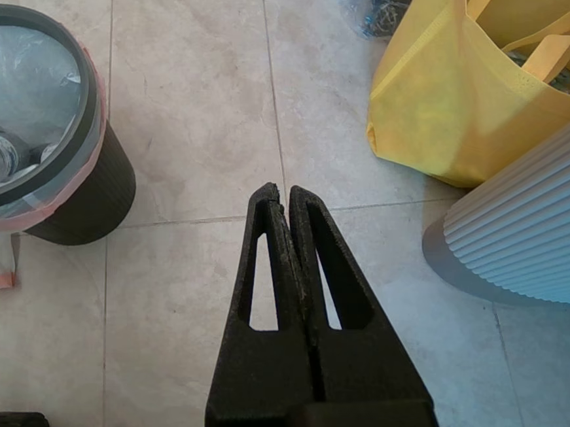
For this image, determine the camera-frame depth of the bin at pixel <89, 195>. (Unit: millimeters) about 544 mm
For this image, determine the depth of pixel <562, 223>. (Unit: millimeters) about 416 mm
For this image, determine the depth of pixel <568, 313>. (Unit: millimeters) about 696 mm
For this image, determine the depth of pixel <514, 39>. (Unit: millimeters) about 540 mm
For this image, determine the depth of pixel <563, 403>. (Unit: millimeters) about 649 mm
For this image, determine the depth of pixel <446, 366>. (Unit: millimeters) about 654 mm
